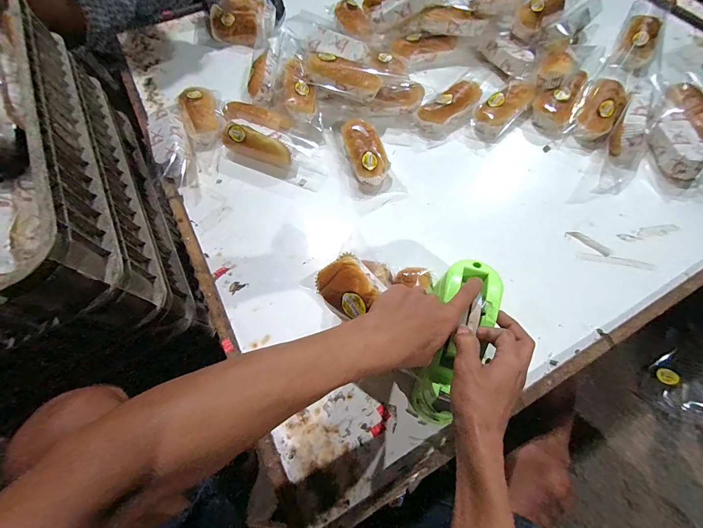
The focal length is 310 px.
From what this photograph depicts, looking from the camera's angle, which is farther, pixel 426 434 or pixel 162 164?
pixel 162 164

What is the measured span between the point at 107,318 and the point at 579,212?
735 millimetres

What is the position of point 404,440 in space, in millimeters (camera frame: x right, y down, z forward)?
(70, 233, 408)

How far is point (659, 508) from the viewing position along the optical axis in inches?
23.52

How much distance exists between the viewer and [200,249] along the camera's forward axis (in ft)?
1.716

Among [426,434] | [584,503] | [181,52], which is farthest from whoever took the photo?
[181,52]

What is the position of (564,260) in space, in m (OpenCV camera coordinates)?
(0.348, -0.006, 0.505)

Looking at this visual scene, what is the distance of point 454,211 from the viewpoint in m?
0.558

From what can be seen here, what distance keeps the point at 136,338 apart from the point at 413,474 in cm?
41.7

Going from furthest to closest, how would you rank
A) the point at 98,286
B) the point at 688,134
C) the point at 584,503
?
the point at 584,503, the point at 688,134, the point at 98,286

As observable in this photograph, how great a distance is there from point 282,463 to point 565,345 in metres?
0.425

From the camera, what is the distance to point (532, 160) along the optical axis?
0.585 m

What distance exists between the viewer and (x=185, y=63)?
0.754m

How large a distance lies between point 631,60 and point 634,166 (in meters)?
0.277

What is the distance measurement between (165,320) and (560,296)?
2.002ft

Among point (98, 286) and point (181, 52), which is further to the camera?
point (181, 52)

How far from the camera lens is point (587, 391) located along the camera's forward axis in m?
0.673

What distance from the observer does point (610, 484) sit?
61.4cm

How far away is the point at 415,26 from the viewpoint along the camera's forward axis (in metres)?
0.680

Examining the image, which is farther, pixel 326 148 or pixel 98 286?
pixel 326 148

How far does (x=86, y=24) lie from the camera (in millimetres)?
780

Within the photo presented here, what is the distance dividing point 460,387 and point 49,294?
42.0 cm

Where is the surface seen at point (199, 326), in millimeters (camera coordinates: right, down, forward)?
(-265, 108, 540)
